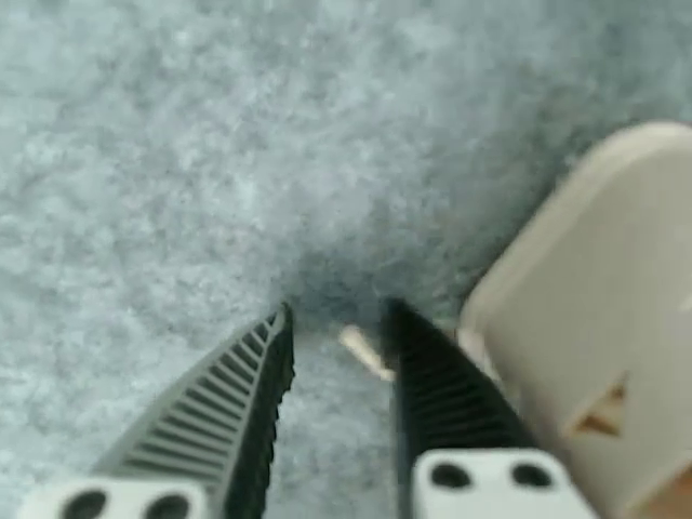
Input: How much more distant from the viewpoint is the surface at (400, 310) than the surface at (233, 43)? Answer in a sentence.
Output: Measured from the camera, the surface at (400, 310) sits behind the surface at (233, 43) by 0.022 meters.
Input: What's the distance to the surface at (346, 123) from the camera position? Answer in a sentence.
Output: In camera coordinates, the surface at (346, 123) has a depth of 0.098 meters.
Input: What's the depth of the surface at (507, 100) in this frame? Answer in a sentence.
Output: The camera is separated from the surface at (507, 100) by 0.097 meters.
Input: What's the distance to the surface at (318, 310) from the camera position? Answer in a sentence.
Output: The distance from the camera to the surface at (318, 310) is 0.115 meters.
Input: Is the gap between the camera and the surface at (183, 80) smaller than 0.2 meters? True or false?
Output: true
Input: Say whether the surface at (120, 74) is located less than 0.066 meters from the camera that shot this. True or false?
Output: false
